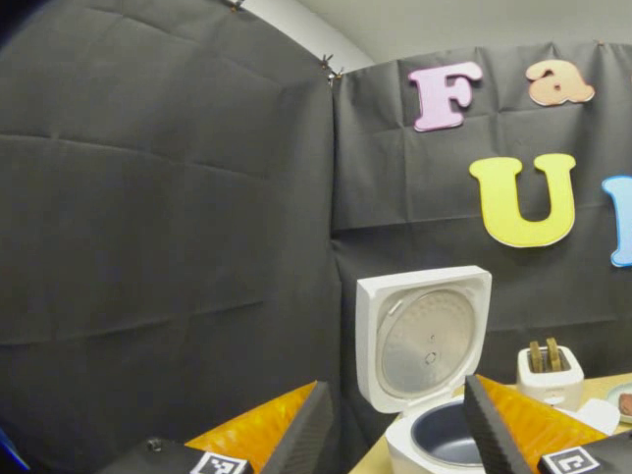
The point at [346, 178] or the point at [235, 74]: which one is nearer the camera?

The point at [235, 74]

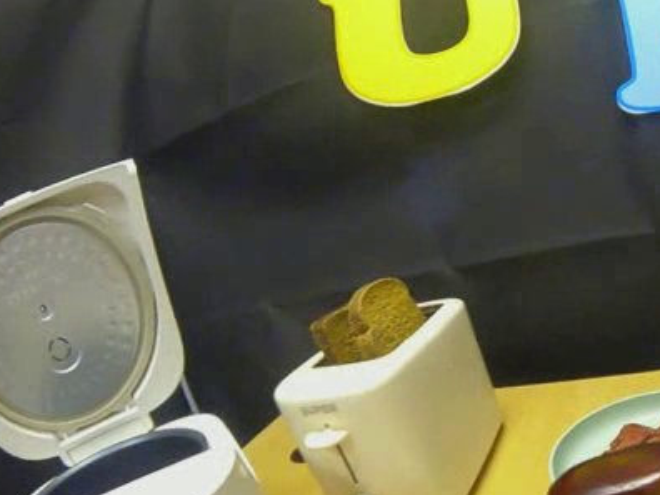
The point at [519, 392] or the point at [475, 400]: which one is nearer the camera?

The point at [475, 400]

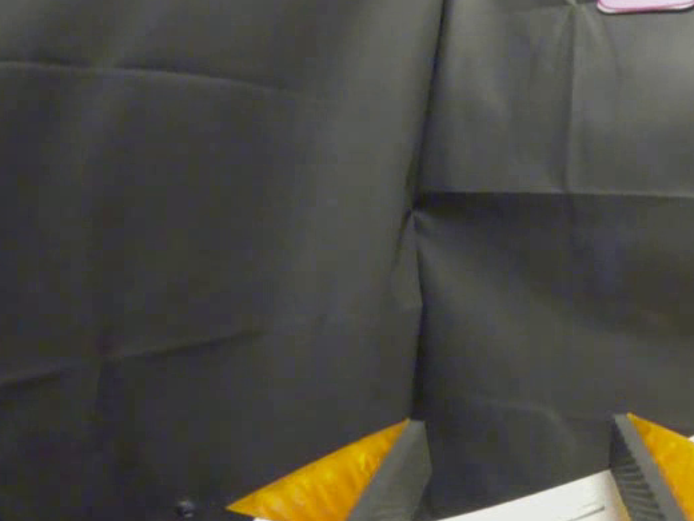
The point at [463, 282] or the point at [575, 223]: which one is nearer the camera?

The point at [575, 223]

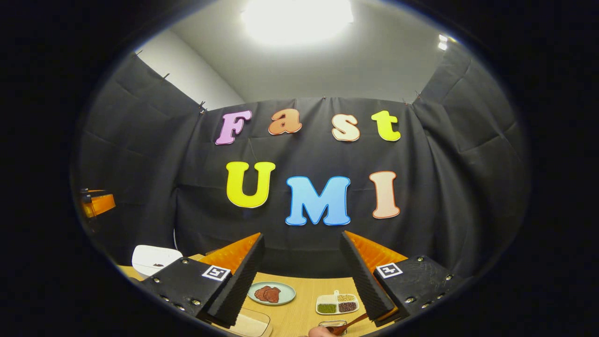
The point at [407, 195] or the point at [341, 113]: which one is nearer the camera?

The point at [407, 195]

